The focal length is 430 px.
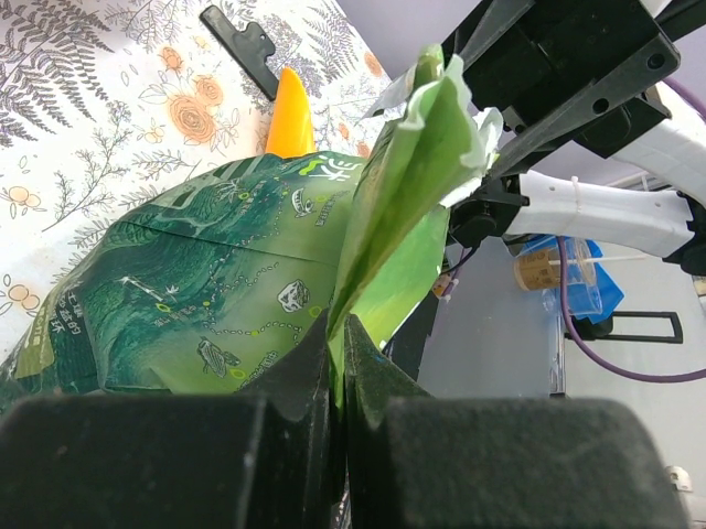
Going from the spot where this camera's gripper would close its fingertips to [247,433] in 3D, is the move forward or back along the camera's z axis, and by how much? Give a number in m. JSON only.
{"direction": "back", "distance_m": 0.118}

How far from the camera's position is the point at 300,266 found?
17.8 cm

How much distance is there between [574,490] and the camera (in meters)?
0.03

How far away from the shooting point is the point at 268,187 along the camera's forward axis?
0.684 feet

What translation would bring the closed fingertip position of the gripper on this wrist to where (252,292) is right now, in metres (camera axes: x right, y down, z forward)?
(-0.036, -0.008, 0.028)

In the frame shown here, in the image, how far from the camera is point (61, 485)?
0.095 feet

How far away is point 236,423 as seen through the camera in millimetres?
32

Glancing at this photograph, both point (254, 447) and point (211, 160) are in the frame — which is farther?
point (211, 160)

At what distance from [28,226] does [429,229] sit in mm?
236

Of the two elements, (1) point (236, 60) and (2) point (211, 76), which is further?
(1) point (236, 60)

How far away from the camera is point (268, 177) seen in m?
0.22

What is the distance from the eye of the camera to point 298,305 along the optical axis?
0.562 ft

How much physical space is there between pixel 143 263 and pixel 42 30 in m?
0.22

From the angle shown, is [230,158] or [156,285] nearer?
[156,285]

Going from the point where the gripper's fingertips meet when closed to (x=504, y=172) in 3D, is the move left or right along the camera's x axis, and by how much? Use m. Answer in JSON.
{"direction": "right", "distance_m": 0.097}

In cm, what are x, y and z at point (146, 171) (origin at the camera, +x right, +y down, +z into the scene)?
(-14.8, -7.3, 32.2)

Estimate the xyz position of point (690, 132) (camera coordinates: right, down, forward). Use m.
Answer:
(0.301, -0.119, 0.373)

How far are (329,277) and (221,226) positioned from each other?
0.06 meters

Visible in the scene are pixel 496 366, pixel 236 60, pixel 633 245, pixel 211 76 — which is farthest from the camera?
pixel 496 366

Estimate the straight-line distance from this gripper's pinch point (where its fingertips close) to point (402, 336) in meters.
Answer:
0.37

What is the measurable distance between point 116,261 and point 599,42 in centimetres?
27.1

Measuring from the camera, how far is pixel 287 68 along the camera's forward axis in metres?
0.42

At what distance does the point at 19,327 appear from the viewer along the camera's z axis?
0.783ft

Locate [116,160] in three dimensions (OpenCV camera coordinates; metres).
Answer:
(-0.163, -0.078, 0.307)

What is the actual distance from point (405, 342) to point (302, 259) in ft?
1.14

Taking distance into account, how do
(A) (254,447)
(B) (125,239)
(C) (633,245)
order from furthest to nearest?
(C) (633,245) > (B) (125,239) > (A) (254,447)

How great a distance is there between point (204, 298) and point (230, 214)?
4.5cm
